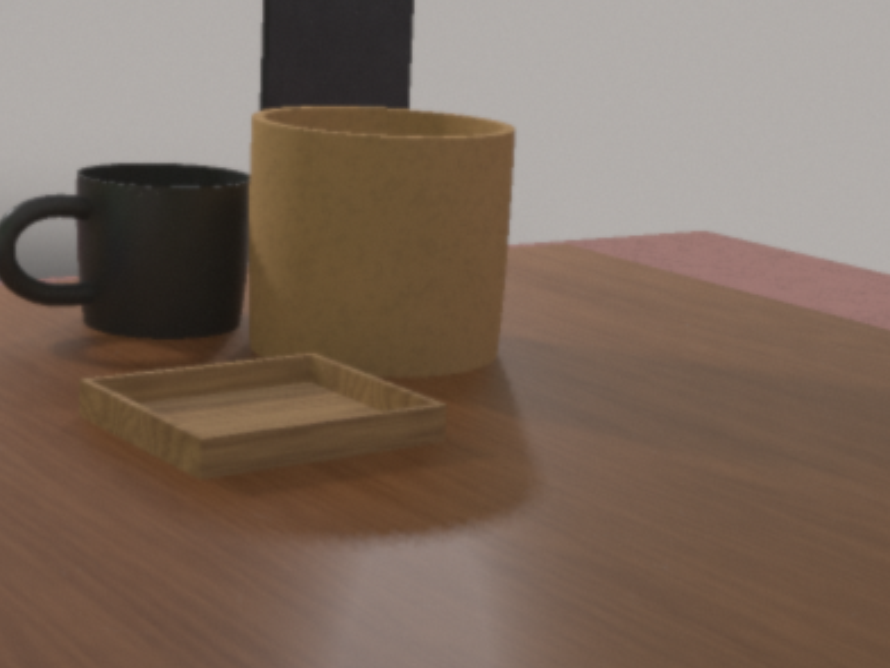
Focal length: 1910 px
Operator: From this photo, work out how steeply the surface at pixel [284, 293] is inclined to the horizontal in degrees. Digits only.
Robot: 88
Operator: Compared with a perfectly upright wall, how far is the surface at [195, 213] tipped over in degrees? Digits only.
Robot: 1
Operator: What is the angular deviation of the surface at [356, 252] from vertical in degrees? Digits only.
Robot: 1
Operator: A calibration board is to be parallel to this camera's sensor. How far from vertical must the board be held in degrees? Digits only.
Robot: 12
